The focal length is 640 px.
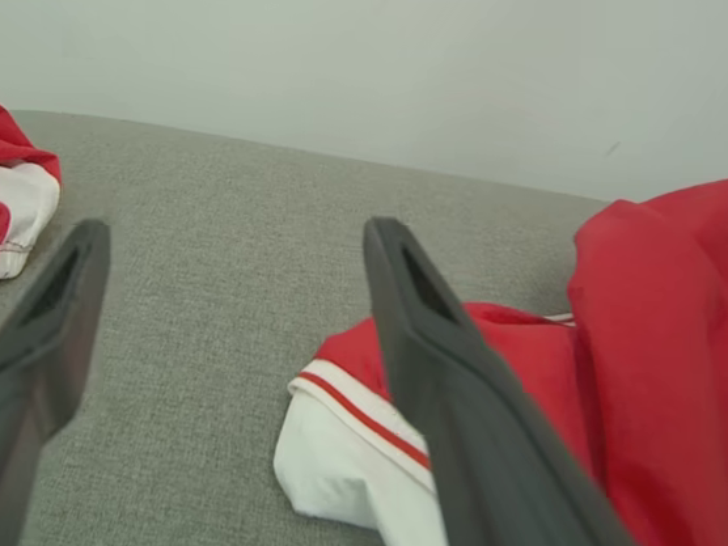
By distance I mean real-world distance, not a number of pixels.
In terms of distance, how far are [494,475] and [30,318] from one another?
58 millimetres

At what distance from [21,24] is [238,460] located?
526 mm

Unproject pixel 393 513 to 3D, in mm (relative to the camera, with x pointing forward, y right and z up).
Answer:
(210, 7, -72)

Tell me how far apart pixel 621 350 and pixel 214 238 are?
7.44 inches

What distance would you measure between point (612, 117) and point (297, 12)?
314mm

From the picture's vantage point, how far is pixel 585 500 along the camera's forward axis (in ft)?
0.228

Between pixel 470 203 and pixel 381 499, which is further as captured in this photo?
pixel 470 203

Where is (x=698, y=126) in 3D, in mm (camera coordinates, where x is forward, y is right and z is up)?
(659, 311, 140)

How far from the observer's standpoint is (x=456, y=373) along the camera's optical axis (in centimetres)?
8.2

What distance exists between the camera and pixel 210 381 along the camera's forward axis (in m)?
0.254

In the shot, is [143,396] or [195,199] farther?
[195,199]

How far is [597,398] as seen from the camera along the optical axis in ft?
0.811

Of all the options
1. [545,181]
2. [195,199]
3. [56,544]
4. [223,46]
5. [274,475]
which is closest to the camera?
[56,544]

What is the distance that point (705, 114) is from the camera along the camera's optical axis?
0.652 m

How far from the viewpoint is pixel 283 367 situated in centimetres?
26.9

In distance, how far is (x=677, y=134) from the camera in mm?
661

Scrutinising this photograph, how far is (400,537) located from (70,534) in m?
0.101

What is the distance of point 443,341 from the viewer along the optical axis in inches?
3.32

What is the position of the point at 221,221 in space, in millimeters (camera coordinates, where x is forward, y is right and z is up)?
(345, -78, 27)

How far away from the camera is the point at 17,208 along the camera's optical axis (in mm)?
262

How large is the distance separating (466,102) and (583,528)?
596 mm

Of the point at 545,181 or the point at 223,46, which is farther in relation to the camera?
the point at 545,181

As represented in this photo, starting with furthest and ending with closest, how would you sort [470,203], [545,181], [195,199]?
[545,181]
[470,203]
[195,199]
